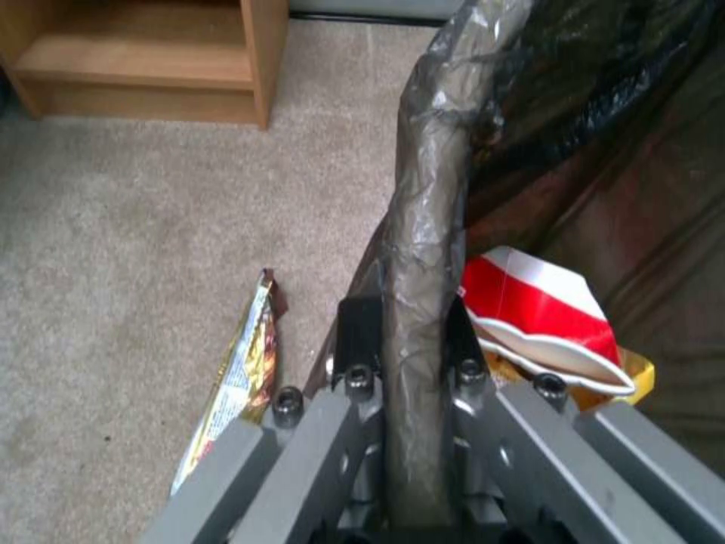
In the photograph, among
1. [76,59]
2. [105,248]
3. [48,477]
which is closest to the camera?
[48,477]

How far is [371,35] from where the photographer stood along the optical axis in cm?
82.7

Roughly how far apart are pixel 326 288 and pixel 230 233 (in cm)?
15.4

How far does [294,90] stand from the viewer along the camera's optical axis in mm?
705

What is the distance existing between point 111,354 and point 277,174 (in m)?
0.298

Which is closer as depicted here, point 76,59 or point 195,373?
point 195,373

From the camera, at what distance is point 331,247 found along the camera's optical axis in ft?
1.740

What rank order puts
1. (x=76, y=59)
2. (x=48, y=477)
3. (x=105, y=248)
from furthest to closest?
(x=76, y=59), (x=105, y=248), (x=48, y=477)

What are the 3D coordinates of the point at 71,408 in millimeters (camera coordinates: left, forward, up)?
(316, 399, -110)

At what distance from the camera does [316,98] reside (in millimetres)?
696

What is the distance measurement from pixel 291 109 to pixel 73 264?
15.16 inches

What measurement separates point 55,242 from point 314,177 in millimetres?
369

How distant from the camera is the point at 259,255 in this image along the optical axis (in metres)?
0.515

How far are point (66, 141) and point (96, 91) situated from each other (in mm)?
80

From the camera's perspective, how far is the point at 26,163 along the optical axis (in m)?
0.578

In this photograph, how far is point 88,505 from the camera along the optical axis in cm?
36.1

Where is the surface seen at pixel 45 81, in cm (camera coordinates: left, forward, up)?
(51.9, 60.3, 24.0)

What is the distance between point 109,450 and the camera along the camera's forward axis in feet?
1.266

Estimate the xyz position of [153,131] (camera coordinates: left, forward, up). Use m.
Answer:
(0.355, 0.629, 0.185)

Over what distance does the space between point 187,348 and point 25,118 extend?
487 millimetres

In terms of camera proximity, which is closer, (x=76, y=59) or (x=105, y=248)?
(x=105, y=248)

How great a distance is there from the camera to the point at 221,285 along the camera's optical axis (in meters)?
0.487
